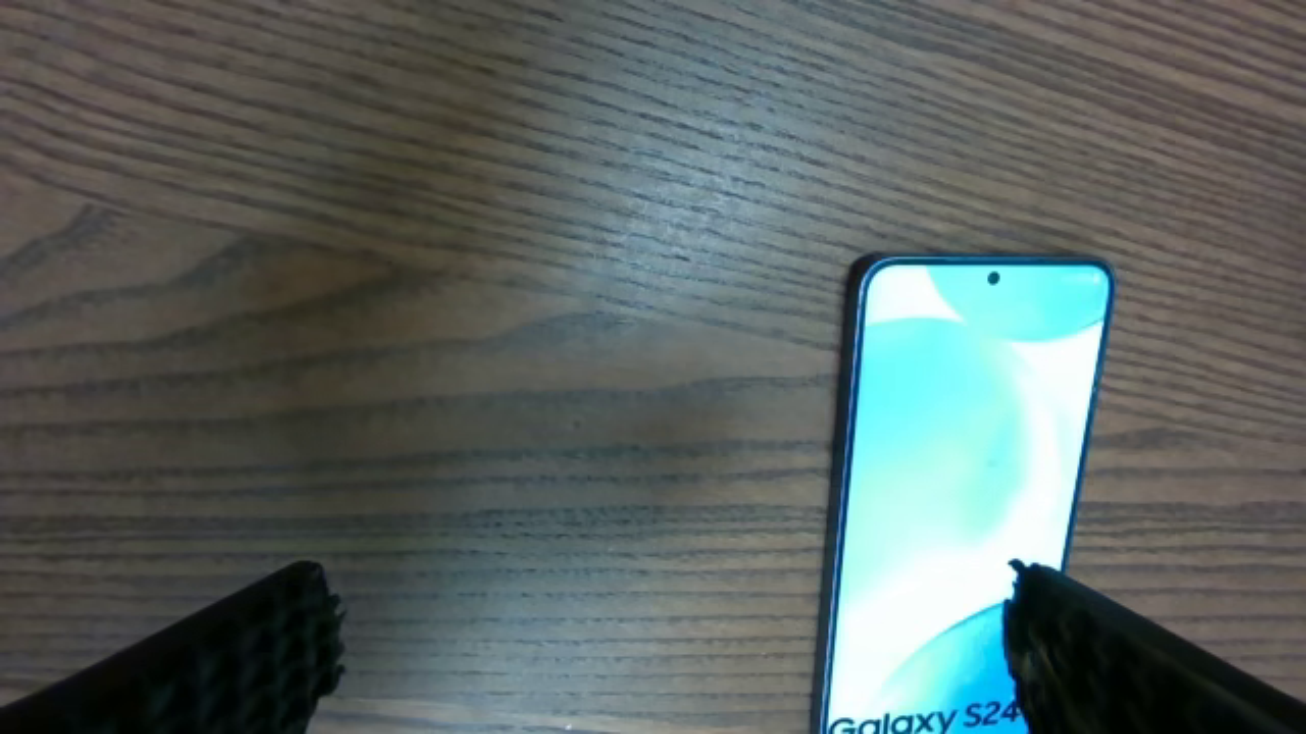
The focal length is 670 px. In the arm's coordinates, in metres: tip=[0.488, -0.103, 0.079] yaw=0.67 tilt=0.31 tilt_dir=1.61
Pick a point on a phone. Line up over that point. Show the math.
Phone: at (976, 329)
Where the gripper would land: (593, 432)
Offset right in the image ≈ 0.100 m
Offset up in the image ≈ 0.028 m
Image right, in the arm's axes = (cos(yaw), sin(yaw)) = (cos(0.67), sin(0.67)) = (0.784, 0.621)
Image up, in the arm's axes = (-sin(yaw), cos(yaw)) = (-0.621, 0.784)
Move = offset right × image right + offset up × image up = 0.100 × (0.784, 0.621) + 0.028 × (-0.621, 0.784) = (0.061, 0.084) m
Target = tip + move = (0.488, -0.103) + (0.061, 0.084) = (0.549, -0.019) m
Distance to move = √(0.061² + 0.084²) = 0.104 m
Already lined up (within 0.02 m)? 0.104 ≥ 0.02, so no
